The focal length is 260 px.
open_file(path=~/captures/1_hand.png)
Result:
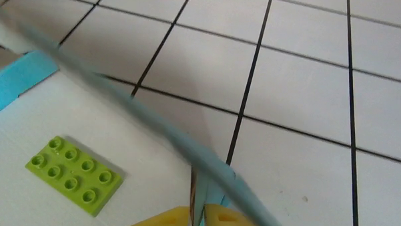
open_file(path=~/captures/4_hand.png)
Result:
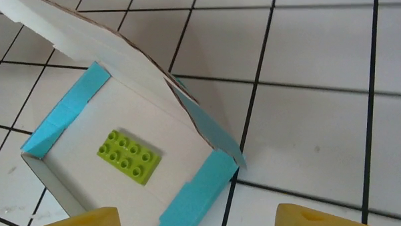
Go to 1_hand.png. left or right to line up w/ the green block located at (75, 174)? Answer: left
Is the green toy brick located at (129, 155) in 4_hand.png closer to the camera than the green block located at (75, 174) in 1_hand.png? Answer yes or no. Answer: No
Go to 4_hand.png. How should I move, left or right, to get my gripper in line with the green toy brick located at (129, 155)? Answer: left
